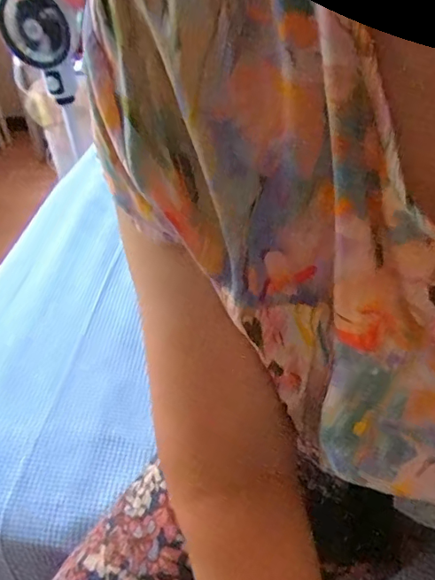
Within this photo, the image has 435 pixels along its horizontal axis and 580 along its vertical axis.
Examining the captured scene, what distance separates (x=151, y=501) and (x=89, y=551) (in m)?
0.062

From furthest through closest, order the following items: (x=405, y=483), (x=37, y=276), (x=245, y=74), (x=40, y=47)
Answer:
(x=40, y=47) → (x=37, y=276) → (x=405, y=483) → (x=245, y=74)

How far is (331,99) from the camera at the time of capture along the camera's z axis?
20.3 cm

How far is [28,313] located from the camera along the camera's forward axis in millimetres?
713

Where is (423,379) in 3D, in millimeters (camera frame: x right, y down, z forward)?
(103, 45, 249)

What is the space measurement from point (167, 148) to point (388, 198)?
0.099 metres

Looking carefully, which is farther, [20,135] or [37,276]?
[20,135]

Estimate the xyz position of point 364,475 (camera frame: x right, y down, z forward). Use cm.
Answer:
(8.3, 10.4, 27.8)

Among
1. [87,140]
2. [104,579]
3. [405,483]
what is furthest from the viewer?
[87,140]

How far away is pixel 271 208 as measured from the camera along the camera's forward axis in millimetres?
231

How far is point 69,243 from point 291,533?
0.634 metres

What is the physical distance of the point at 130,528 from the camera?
1.285ft

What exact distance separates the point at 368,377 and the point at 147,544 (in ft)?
0.786

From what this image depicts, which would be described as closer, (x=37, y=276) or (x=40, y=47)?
(x=37, y=276)

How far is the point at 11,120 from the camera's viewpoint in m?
2.353

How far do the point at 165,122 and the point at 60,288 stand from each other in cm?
56.6

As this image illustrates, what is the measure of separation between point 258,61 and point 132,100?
0.058 meters

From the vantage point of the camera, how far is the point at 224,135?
22.2 cm

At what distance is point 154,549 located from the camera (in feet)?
1.234

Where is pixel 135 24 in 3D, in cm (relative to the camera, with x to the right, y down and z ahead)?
(-3.6, -11.5, 22.4)

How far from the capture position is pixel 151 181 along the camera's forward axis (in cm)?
23.2

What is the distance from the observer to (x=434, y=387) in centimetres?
24.7

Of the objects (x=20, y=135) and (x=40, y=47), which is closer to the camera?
(x=40, y=47)
